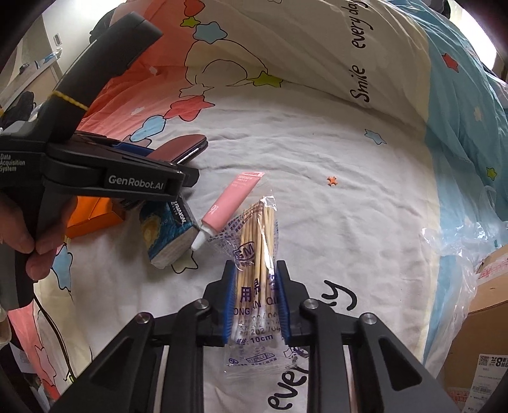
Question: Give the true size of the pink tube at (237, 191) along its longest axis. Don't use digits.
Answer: Eight centimetres

